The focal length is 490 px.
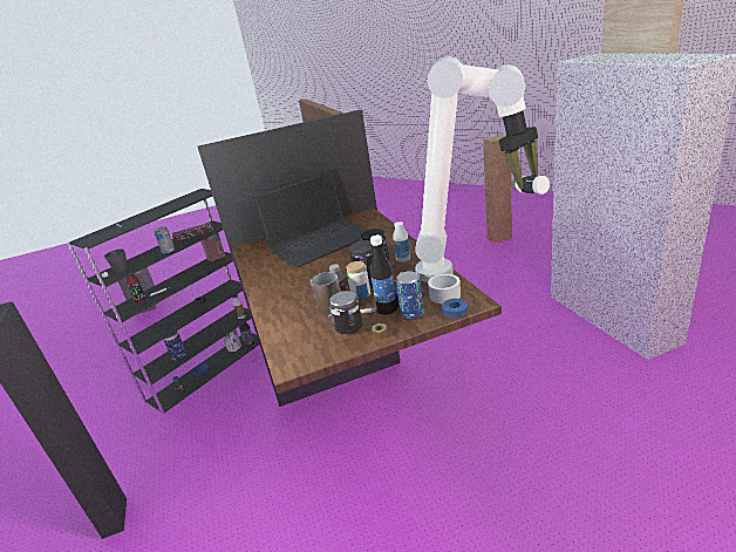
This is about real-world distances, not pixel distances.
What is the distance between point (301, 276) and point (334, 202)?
0.473 m

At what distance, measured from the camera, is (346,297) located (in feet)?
4.363

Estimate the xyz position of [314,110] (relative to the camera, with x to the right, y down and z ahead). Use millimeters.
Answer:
(-272, -840, 2479)

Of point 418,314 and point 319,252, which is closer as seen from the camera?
point 418,314

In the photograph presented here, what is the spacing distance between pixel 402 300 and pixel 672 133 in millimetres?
1346

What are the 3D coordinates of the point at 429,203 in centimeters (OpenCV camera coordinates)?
(17.9, -21.2, 142.2)

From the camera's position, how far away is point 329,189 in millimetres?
2027

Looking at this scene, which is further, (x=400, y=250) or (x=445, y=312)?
(x=400, y=250)

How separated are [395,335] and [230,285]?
70.39 inches

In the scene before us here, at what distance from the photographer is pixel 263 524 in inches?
73.80

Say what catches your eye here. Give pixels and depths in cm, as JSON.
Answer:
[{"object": "bottle", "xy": [532, 184], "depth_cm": 132.5}, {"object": "can", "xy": [409, 295], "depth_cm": 132.2}, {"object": "mug", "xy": [325, 291], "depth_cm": 141.2}]

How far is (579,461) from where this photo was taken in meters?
1.911

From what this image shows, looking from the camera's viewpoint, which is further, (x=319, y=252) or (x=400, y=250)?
(x=319, y=252)

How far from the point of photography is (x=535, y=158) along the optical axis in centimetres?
134.6

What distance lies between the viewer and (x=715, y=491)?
5.644ft

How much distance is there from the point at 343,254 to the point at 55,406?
1134 mm

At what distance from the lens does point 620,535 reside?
1637 millimetres

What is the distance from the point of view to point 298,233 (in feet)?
6.528
